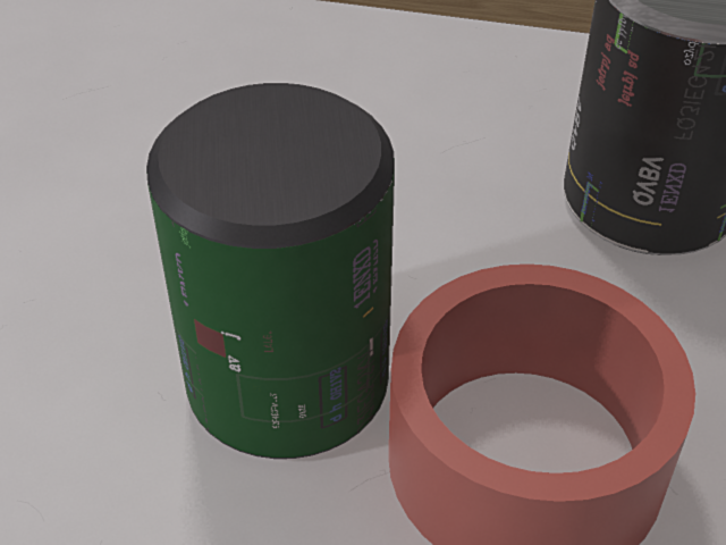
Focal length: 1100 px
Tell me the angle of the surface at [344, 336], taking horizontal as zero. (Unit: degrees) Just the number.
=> 90
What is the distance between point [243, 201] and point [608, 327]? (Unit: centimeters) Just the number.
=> 13.8
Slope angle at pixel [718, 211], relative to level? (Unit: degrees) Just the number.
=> 90
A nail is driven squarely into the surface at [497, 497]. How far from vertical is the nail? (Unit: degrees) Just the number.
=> 89
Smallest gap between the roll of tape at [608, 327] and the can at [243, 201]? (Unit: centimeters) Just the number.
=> 0.6
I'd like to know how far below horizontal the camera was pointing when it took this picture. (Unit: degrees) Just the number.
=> 46
